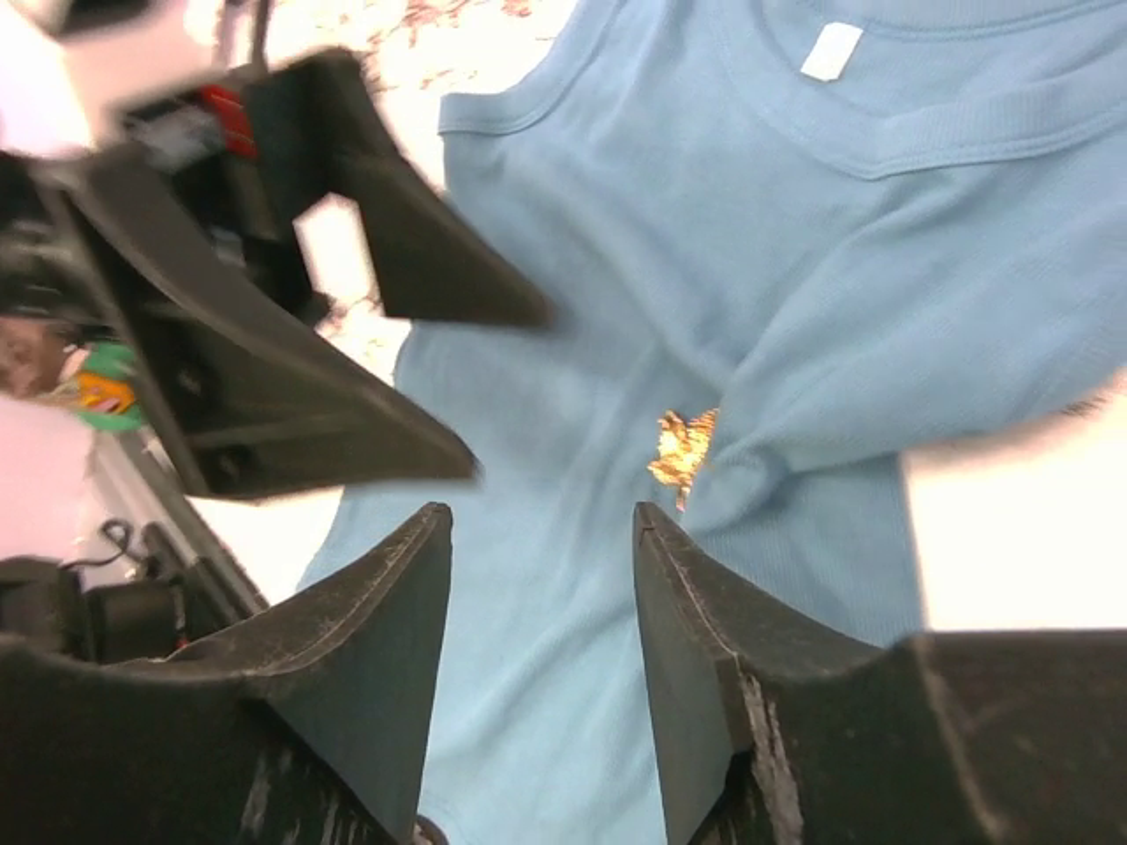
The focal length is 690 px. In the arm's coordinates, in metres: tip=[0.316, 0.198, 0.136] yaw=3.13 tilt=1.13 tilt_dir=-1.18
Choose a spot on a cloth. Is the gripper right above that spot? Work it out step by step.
Cloth: at (581, 352)
Spot straight below the gripper: (771, 510)
Gap right in the image ≈ -0.083 m
Gap up in the image ≈ 0.068 m
Image right, in the arm's axes = (cos(yaw), sin(yaw)) = (cos(3.13), sin(3.13)) = (-1.000, 0.012)
Image up, in the arm's axes = (-sin(yaw), cos(yaw)) = (-0.012, -1.000)
Move = gap right × image right + gap up × image up = -0.083 × (-1.000, 0.012) + 0.068 × (-0.012, -1.000) = (0.082, -0.069) m
New position = tip + move = (0.316, 0.198) + (0.082, -0.069) = (0.398, 0.129) m
Length of the move = √(0.082² + (-0.069)²) = 0.107 m
Lined up (within 0.02 m)? 0.107 ≥ 0.02, so no
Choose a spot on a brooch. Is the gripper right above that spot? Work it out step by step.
Brooch: at (685, 449)
Spot straight below the gripper: (771, 510)
Gap right in the image ≈ -0.031 m
Gap up in the image ≈ 0.023 m
Image right, in the arm's axes = (cos(yaw), sin(yaw)) = (cos(3.13), sin(3.13)) = (-1.000, 0.012)
Image up, in the arm's axes = (-sin(yaw), cos(yaw)) = (-0.012, -1.000)
Move = gap right × image right + gap up × image up = -0.031 × (-1.000, 0.012) + 0.023 × (-0.012, -1.000) = (0.031, -0.023) m
New position = tip + move = (0.316, 0.198) + (0.031, -0.023) = (0.347, 0.175) m
Length of the move = √(0.031² + (-0.023)²) = 0.039 m
Lined up (within 0.02 m)? 0.039 ≥ 0.02, so no
